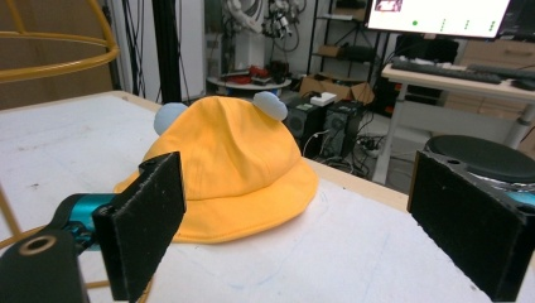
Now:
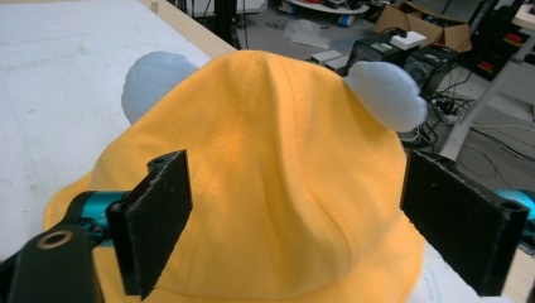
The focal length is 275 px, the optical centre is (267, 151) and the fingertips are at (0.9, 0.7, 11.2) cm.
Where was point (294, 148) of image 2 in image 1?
[236, 130]
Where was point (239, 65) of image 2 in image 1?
[206, 102]
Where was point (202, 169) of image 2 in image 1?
[196, 149]
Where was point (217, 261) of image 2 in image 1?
[211, 181]
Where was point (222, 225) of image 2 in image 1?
[211, 166]
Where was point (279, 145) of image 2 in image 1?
[229, 130]
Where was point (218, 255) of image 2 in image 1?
[212, 178]
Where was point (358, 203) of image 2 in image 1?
[271, 152]
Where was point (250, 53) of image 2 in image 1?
[210, 97]
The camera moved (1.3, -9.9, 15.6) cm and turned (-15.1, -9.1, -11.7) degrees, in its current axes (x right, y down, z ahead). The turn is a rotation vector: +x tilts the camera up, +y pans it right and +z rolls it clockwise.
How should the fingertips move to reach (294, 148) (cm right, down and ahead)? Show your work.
Same point in image 1: (236, 130)
Lens distortion: small
Corrected for the turn = (236, 130) rotated by (15.1, 9.1, 11.7) degrees = (292, 53)
Parallax in y = 53 - 148 = -95 px
Pixels from centre = 53 - 151 = -98 px
Depth = (focal length * move down - pixels from centre * move ahead) / parallax = (275 * (-9.9) - (-98) * 15.6) / (-95) = (-2722.5 - (-1528.8)) / (-95) = -1193.7 / (-95) = 12.6 cm
Right of the camera = (x - centre x) * depth / focal length = (294 - 267) * 12.6 / 275 = 1.2 cm
Down from the camera = (y - centre y) * depth / focal length = (148 - 151) * 12.6 / 275 = -0.1 cm
From the fingertips = (right, down, depth) - fingertips = (1.2, -0.1, 12.6) - (0.9, 0.7, 11.2) = (0.3, -0.8, 1.4) cm
Would the fingertips close on that exact spot? maybe
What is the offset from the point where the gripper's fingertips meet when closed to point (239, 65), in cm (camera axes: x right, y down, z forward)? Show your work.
Same point in image 1: (206, 102)
Lens distortion: small
Corrected for the turn = (206, 102) rotated by (15.1, 9.1, 11.7) degrees = (267, 16)
Parallax in y = 16 - 65 = -49 px
Pixels from centre = 16 - 151 = -135 px
Depth = (focal length * move down - pixels from centre * move ahead) / parallax = (275 * (-9.9) - (-135) * 15.6) / (-49) = (-2722.5 - (-2106)) / (-49) = -616.5 / (-49) = 12.6 cm
Right of the camera = (x - centre x) * depth / focal length = (239 - 267) * 12.6 / 275 = -1.3 cm
Down from the camera = (y - centre y) * depth / focal length = (65 - 151) * 12.6 / 275 = -3.9 cm
From the fingertips = (right, down, depth) - fingertips = (-1.3, -3.9, 12.6) - (0.9, 0.7, 11.2) = (-2.2, -4.6, 1.4) cm
Would the fingertips close on that exact spot? no
